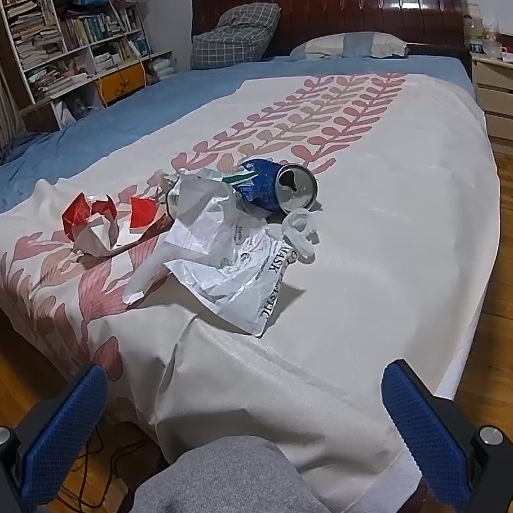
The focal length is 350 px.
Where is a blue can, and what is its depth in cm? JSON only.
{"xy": [286, 188], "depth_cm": 35.6}
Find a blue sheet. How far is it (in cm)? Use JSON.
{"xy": [67, 152], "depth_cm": 106.2}
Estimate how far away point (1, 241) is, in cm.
48.7
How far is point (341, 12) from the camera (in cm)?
156.5
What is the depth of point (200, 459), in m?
0.176
